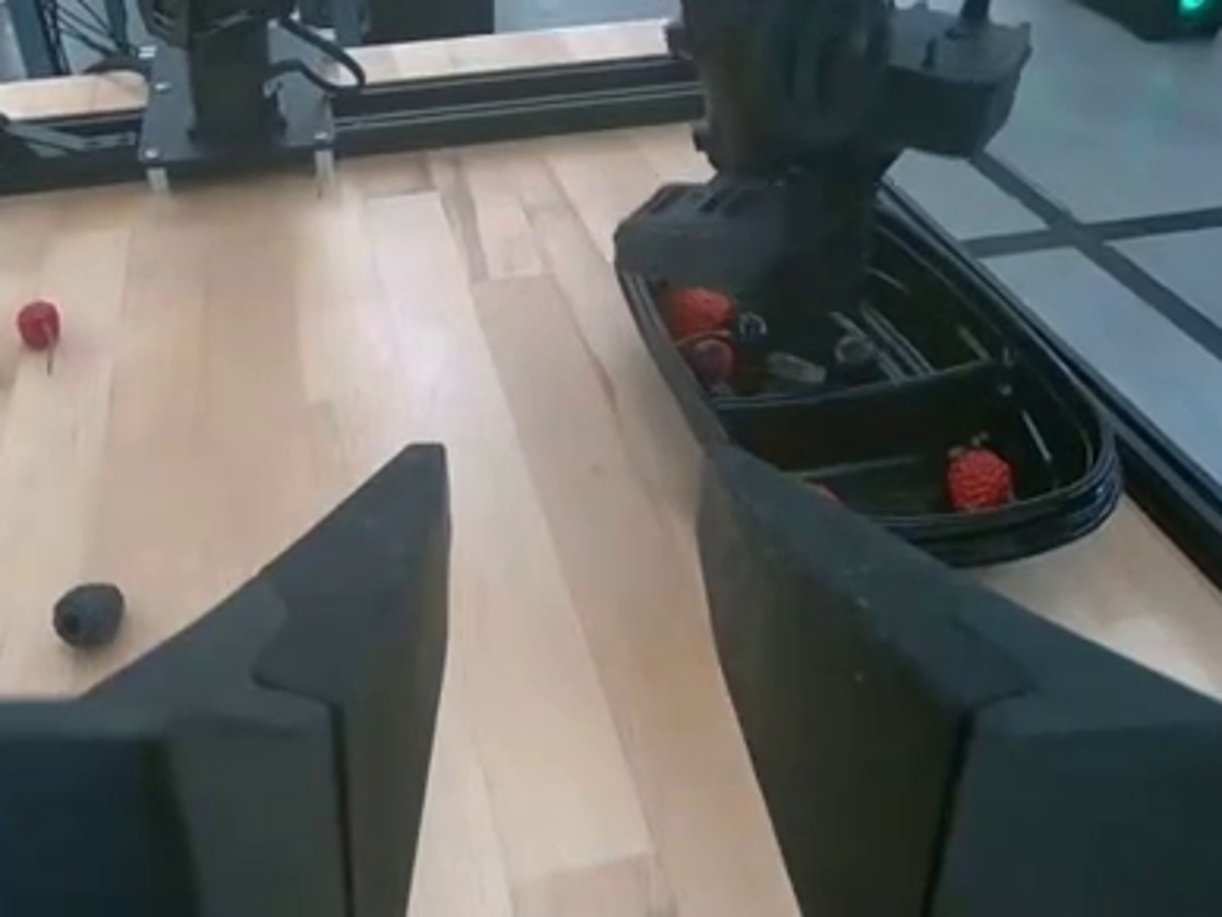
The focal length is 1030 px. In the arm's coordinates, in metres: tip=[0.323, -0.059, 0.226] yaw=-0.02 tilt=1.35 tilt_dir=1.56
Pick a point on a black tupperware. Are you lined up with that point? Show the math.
Black tupperware: pixel (1050, 493)
Spot straight below the gripper: below the picture
Gap right in the picture ≈ 0.209 m
Gap up in the picture ≈ 0.220 m
Picture right, in the arm's axes = (cos(yaw), sin(yaw)) = (cos(-0.02), sin(-0.02)) = (1.000, -0.020)
Picture up, in the arm's axes = (-sin(yaw), cos(yaw)) = (0.020, 1.000)
Move = gap right · picture right + gap up · picture up = 0.209 · (1.000, -0.020) + 0.220 · (0.020, 1.000) = (0.213, 0.216) m
New position = tip + move = (0.323, -0.059) + (0.213, 0.216) = (0.536, 0.157) m
Length of the move = √(0.213² + 0.216²) = 0.303 m
Lined up (within 0.02 m)? 0.303 ≥ 0.02, so no
